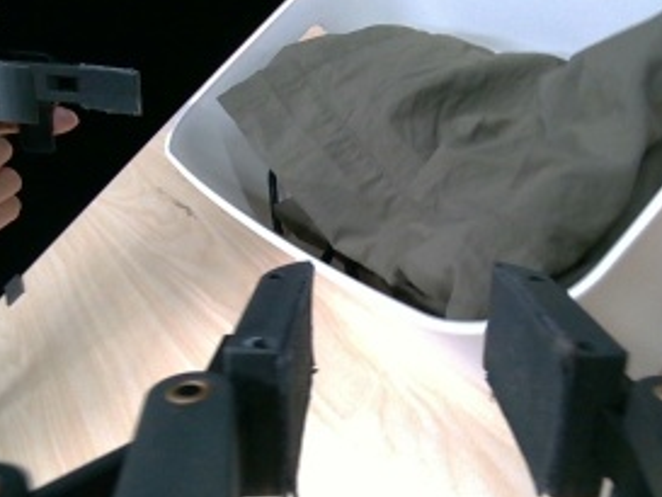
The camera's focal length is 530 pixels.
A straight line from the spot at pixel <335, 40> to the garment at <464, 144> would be 11.7 centimeters long.
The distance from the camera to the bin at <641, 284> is 13.4 centimeters.
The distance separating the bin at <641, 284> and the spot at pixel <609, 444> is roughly 8.2 centimeters.
